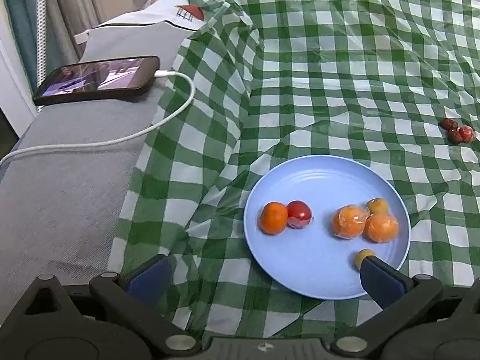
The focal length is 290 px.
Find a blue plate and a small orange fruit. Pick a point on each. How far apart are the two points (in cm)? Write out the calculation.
Blue plate: pixel (312, 262), depth ≈ 31.6 cm
Small orange fruit: pixel (382, 227), depth ≈ 31.6 cm
Difference across the image ≈ 9.0 cm
Depth difference = 31.6 - 31.6 = 0.0 cm
Total distance = √(difference across the image² + depth difference²) = √(9.0² + 0.0²) = 9.0 cm
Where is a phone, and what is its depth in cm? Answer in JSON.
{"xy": [114, 78], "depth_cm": 27.7}
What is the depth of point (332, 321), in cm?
27.2
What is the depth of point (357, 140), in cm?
44.3
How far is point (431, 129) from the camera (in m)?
0.461
